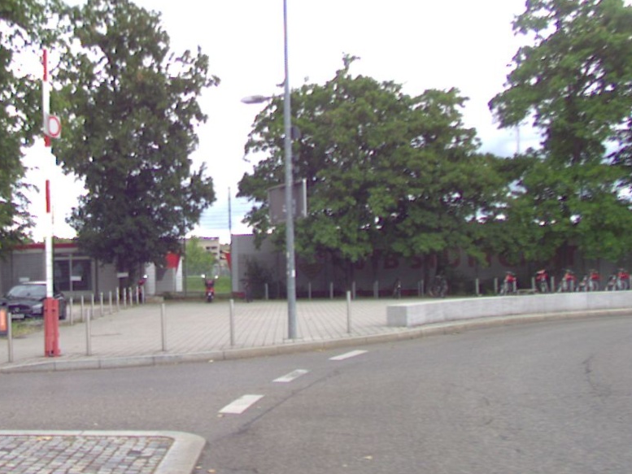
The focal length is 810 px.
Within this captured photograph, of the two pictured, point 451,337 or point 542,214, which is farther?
point 542,214

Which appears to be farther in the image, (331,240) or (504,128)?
(504,128)

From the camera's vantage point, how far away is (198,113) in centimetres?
4178

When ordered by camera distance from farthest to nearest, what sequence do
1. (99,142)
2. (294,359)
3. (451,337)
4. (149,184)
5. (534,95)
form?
(534,95) > (149,184) > (99,142) > (451,337) > (294,359)

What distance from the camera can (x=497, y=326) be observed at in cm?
2204

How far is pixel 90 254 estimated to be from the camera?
40.5 metres

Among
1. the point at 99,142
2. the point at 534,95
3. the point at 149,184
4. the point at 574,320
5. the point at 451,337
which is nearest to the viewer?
the point at 451,337

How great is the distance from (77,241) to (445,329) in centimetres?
2727

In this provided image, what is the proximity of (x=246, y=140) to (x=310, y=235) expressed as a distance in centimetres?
683

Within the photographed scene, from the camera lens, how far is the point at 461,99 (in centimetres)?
4324

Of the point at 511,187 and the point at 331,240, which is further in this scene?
the point at 511,187

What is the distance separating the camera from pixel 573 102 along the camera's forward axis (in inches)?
1627

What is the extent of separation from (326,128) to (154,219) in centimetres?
944

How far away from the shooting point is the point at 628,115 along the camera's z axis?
40409mm

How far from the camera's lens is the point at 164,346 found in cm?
1848

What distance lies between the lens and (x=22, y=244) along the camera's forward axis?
41.6 meters

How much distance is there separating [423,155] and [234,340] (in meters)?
20.8

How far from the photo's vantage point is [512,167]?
44116 millimetres

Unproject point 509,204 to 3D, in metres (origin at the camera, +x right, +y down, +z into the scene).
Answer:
(8.35, -1.39, 39.79)

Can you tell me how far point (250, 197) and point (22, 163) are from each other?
61.8 ft

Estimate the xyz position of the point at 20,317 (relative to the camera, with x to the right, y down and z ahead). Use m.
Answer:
(-9.44, 2.51, 24.95)

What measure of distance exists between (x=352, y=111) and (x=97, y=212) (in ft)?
45.6

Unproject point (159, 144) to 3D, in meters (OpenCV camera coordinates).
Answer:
(-7.65, -4.47, 39.44)
